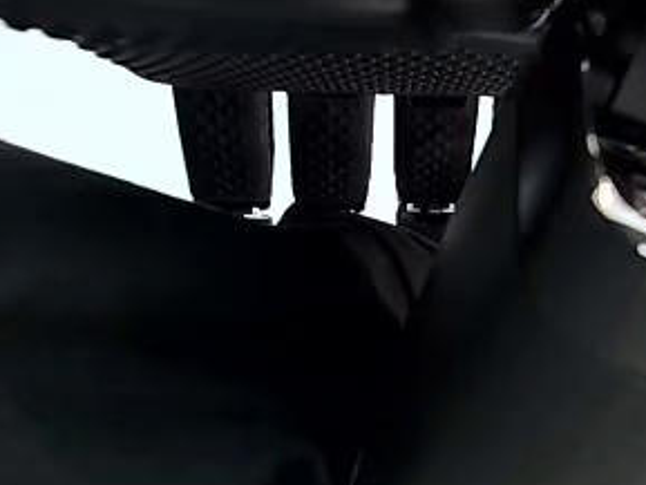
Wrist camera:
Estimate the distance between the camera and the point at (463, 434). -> approx. 6.8 cm
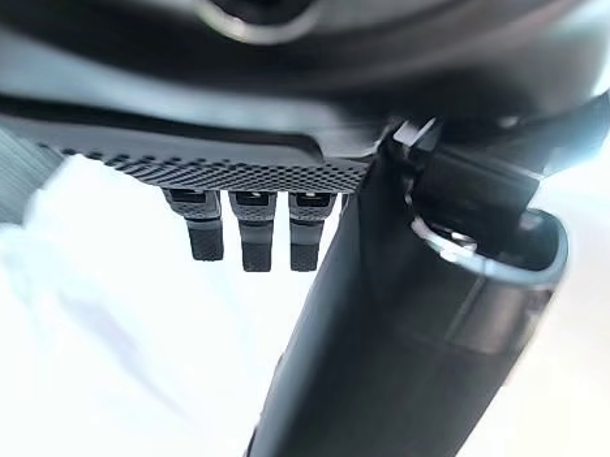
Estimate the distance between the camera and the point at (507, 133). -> approx. 5.7 cm
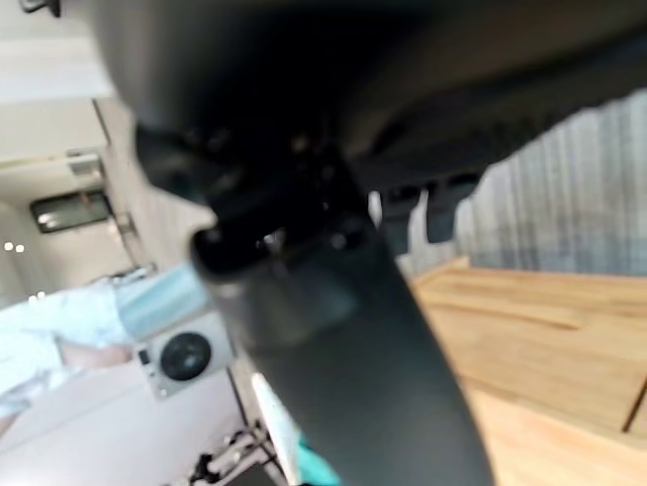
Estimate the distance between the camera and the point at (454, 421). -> approx. 7.5 cm
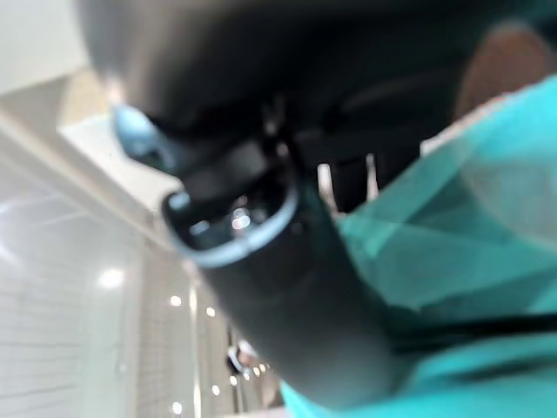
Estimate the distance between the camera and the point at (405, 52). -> approx. 4.7 cm
